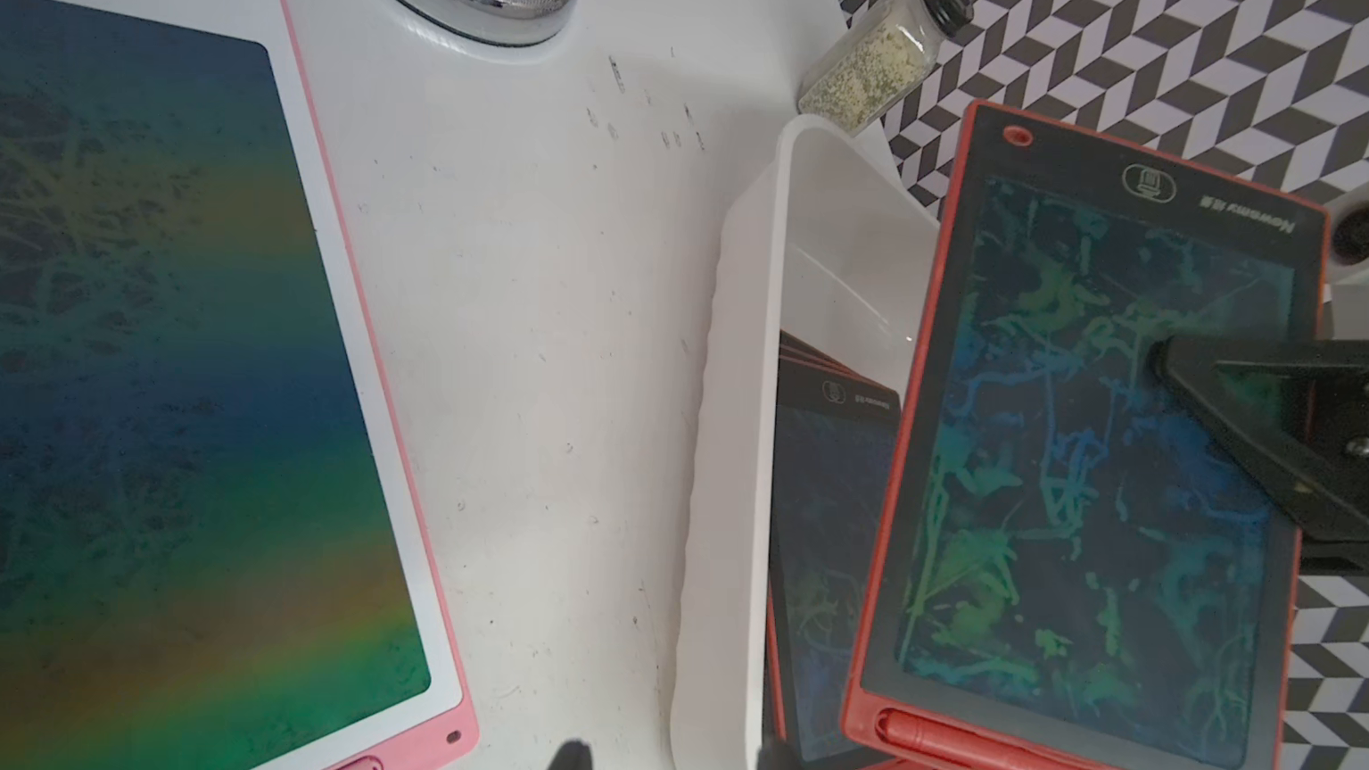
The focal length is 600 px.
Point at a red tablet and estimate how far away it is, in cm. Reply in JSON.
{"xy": [1074, 626], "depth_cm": 18.4}
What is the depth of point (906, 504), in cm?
19.5
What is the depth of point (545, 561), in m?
0.246
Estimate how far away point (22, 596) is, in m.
0.154
